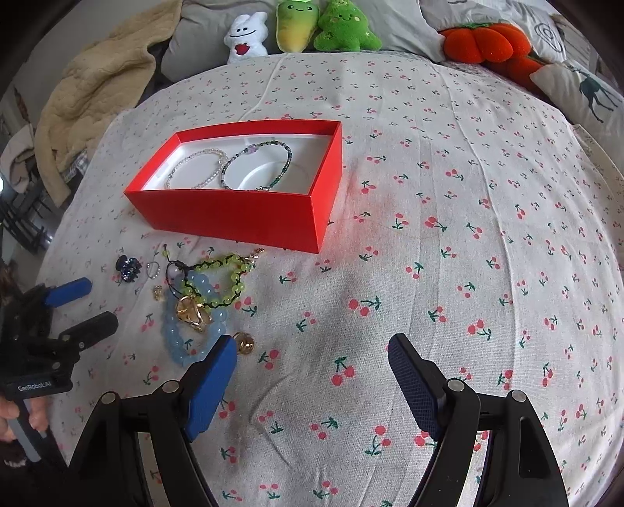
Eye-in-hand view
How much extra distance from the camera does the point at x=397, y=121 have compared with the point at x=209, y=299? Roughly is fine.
8 cm
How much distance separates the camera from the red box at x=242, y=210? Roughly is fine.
15 cm
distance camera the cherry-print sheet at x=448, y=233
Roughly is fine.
16 cm
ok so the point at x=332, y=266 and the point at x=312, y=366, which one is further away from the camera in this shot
the point at x=332, y=266
